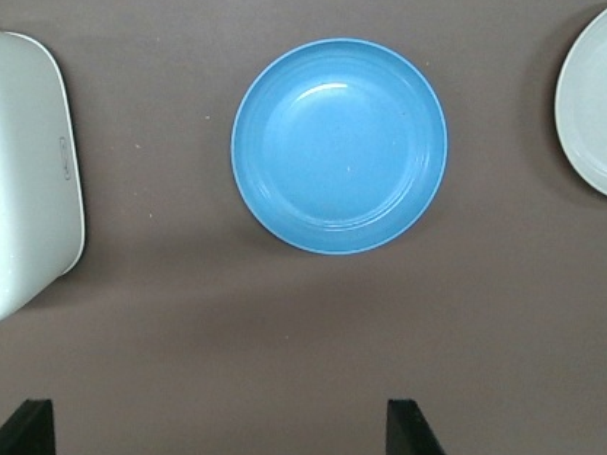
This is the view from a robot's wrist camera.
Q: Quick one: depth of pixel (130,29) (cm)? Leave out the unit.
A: 50
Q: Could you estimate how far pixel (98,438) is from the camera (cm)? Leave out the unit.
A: 59
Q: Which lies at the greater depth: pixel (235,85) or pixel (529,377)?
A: pixel (529,377)
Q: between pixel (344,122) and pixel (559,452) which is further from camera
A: pixel (559,452)
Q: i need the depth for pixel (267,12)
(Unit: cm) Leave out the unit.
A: 51
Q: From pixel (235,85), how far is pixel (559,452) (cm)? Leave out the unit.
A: 52
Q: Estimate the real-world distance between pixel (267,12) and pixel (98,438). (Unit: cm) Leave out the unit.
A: 47
